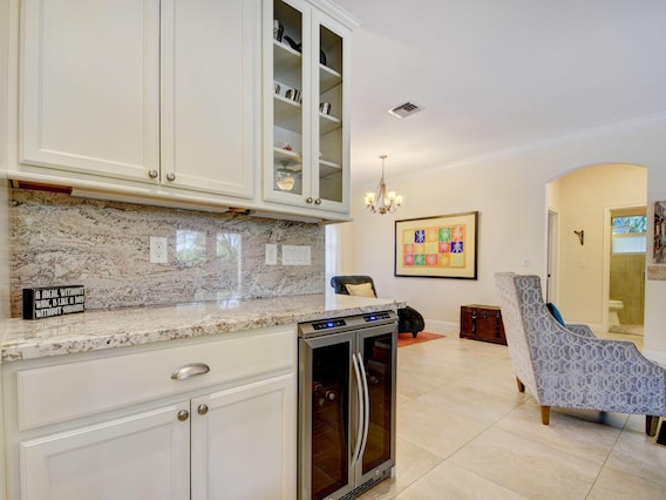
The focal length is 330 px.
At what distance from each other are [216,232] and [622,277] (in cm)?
691

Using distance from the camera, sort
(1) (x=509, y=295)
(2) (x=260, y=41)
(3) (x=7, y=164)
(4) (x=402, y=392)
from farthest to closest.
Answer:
(4) (x=402, y=392) → (1) (x=509, y=295) → (2) (x=260, y=41) → (3) (x=7, y=164)

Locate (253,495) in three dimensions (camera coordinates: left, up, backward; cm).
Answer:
(29, -89, -118)

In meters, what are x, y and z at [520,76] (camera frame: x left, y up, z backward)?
(-1.55, 1.44, -2.78)

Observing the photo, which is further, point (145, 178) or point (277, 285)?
point (277, 285)

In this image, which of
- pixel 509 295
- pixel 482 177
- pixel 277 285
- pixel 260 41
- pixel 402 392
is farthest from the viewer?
pixel 482 177

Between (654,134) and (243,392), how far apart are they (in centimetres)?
479

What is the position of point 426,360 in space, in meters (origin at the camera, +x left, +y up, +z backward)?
(-1.03, -1.23, -3.69)

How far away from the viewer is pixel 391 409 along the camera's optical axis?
1650 millimetres

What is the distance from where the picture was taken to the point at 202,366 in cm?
105

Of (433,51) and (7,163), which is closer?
(7,163)

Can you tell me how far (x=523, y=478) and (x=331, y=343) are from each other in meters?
1.31

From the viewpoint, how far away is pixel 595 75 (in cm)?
279

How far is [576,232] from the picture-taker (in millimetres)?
5494

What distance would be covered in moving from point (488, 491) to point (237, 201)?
1.83 meters

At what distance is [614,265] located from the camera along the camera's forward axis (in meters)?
5.85

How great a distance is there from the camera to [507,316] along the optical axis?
2.54 meters

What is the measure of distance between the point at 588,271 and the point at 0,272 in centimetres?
667

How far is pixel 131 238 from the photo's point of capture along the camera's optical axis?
1.44 metres

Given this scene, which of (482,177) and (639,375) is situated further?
(482,177)

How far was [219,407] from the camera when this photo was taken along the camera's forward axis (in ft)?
3.59

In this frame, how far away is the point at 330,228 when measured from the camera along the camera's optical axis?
269 inches

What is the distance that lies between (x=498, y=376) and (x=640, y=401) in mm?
1201
